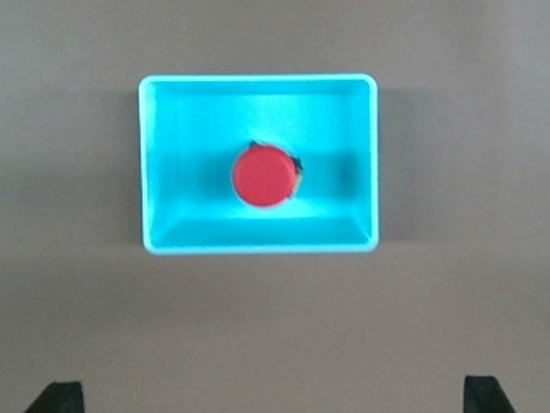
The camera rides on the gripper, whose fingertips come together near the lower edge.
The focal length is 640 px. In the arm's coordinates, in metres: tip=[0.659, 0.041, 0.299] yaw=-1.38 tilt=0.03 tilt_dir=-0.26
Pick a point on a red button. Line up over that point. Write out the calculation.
Red button: pixel (267, 176)
Spot straight below the gripper: (299, 212)
Error right in the image ≈ -0.017 m
Error up in the image ≈ 0.035 m
Image right, in the arm's axes = (cos(yaw), sin(yaw)) = (cos(-1.38), sin(-1.38)) = (0.190, -0.982)
Image up, in the arm's axes = (-sin(yaw), cos(yaw)) = (0.982, 0.190)
Move = error right × image right + error up × image up = -0.017 × (0.190, -0.982) + 0.035 × (0.982, 0.190) = (0.031, 0.023) m
Target = tip + move = (0.659, 0.041) + (0.031, 0.023) = (0.690, 0.064) m
Distance to move = √(0.031² + 0.023²) = 0.039 m
Lined up before the move (within 0.02 m)? 0.039 ≥ 0.02, so no
